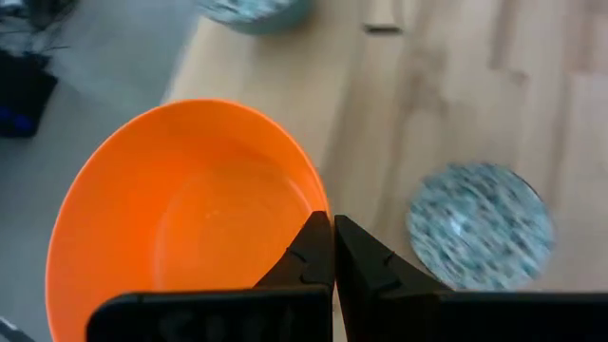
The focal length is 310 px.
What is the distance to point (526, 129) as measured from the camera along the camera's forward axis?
0.343m

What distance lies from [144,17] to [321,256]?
240.7 centimetres

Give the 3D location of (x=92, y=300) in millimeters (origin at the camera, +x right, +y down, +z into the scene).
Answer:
(-95, 56, 135)

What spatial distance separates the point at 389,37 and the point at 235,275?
0.400 m

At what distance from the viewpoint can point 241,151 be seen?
0.492 ft

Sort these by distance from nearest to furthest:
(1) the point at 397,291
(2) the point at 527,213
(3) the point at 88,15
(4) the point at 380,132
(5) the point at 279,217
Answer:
(1) the point at 397,291, (5) the point at 279,217, (2) the point at 527,213, (4) the point at 380,132, (3) the point at 88,15

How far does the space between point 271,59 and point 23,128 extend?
7.884 ft

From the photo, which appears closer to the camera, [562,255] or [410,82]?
[562,255]

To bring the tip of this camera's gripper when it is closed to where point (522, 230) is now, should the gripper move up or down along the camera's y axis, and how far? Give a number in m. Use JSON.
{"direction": "down", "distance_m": 0.037}

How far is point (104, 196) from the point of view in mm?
144

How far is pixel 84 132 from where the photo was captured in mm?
1912

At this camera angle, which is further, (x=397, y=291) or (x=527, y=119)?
(x=527, y=119)

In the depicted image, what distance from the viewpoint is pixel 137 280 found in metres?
0.151

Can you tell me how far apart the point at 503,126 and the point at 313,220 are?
34.7cm

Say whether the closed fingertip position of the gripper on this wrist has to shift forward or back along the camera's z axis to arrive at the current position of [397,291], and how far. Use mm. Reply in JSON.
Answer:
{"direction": "back", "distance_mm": 51}

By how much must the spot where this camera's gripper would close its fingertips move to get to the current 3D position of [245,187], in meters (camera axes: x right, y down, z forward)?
(-0.041, -0.012, 0.044)

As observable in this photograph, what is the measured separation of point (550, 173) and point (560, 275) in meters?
0.104

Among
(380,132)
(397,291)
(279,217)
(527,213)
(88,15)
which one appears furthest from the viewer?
(88,15)

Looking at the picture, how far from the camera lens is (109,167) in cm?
14.2

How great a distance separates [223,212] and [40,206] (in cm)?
241.1

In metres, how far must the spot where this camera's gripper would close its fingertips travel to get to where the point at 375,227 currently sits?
0.276

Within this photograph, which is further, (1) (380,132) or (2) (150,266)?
(1) (380,132)

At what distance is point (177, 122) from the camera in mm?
140

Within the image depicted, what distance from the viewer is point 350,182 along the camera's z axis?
1.300ft

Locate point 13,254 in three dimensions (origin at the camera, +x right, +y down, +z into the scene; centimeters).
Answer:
(-183.3, 50.6, 190.7)

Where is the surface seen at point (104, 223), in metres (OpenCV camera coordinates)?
(-0.096, 0.024, 0.145)

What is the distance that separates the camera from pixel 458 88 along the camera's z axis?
14.97 inches
